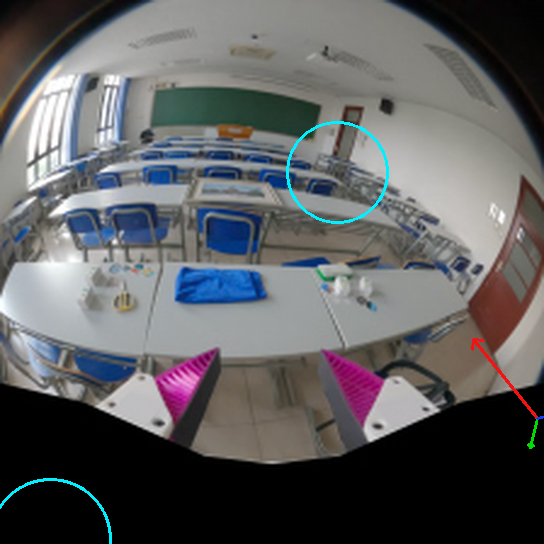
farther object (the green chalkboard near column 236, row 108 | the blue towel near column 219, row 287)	the green chalkboard
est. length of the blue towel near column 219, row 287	30.5 cm
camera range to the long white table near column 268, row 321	65.5 cm
